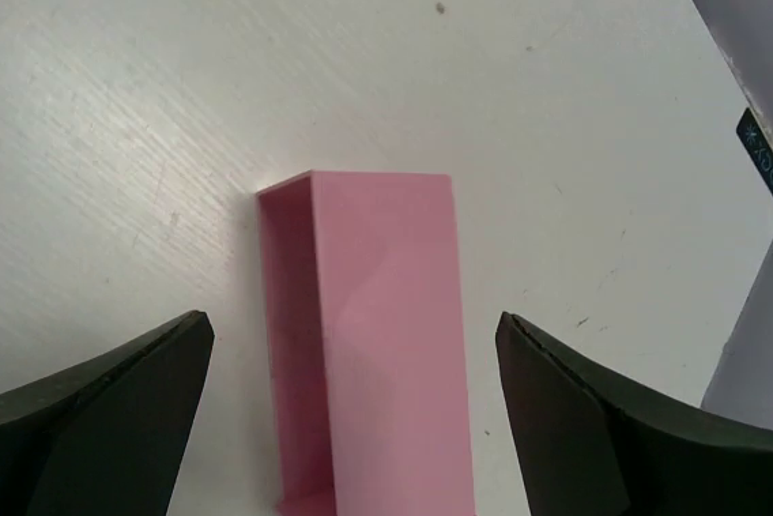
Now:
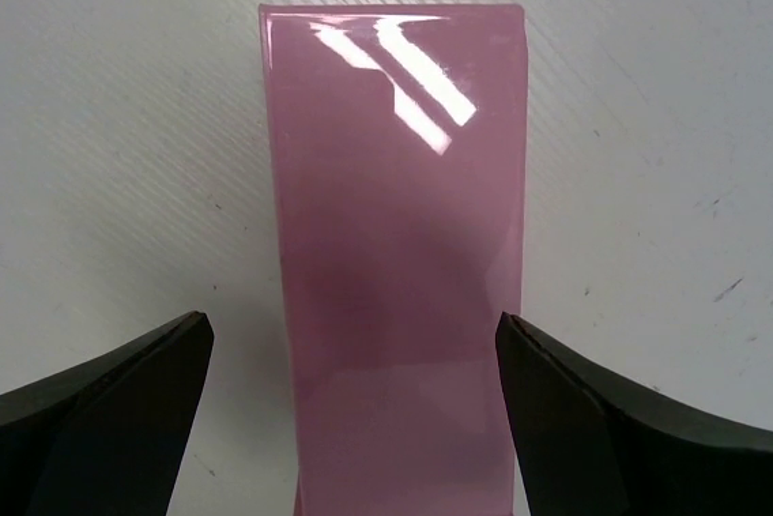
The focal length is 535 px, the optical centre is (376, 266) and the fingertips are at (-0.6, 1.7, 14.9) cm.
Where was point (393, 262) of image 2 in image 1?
[393, 331]
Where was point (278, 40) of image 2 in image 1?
[322, 187]
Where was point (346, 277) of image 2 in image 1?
[366, 345]
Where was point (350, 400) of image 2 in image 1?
[369, 443]
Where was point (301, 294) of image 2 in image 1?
[337, 362]
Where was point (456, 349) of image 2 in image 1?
[435, 389]
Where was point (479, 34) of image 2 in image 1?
[429, 190]
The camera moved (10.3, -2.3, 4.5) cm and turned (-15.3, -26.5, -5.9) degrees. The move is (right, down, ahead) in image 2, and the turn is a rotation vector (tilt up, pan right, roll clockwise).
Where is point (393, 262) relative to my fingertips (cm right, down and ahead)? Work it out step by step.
Same point in image 1: (393, 331)
Lens distortion: small
With the camera's turn undone = (393, 331) rotated by (15.3, 26.5, 5.9) degrees = (666, 200)
Parallax in x = 666 − 393 = 273 px
Pixels from centre = 666 − 376 = 290 px
Depth = (focal length × move right − pixels from centre × move ahead) / parallax = (535 × 10.3 − 290 × 4.5) / 273 = (5510.5 − 1305) / 273 = 4205.5 / 273 = 15.4 cm
Right of the camera = (x − centre x) × depth / focal length = (393 − 376) × 15.4 / 535 = 0.5 cm
Down from the camera = (y − centre y) × depth / focal length = (262 − 266) × 15.4 / 535 = -0.1 cm
From the fingertips = (right, down, depth) − fingertips = (0.5, -0.1, 15.4) − (-0.6, 1.7, 14.9) = (1.1, -1.8, 0.5) cm
If I closed now, would that point be between the fingertips? no
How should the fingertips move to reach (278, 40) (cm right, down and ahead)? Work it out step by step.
Same point in image 1: (322, 187)
Lens distortion: small
With the camera's turn undone = (322, 187) rotated by (15.3, 26.5, 5.9) degrees = (605, 25)
Parallax in x = 605 − 278 = 327 px
Pixels from centre = 605 − 376 = 229 px
Depth = (focal length × move right − pixels from centre × move ahead) / parallax = (535 × 10.3 − 229 × 4.5) / 327 = (5510.5 − 1030.5) / 327 = 4480 / 327 = 13.7 cm
Right of the camera = (x − centre x) × depth / focal length = (278 − 376) × 13.7 / 535 = -2.5 cm
Down from the camera = (y − centre y) × depth / focal length = (40 − 266) × 13.7 / 535 = -5.8 cm
From the fingertips = (right, down, depth) − fingertips = (-2.5, -5.8, 13.7) − (-0.6, 1.7, 14.9) = (-1.9, -7.5, -1.2) cm
If I closed now, would that point be between the fingertips? no
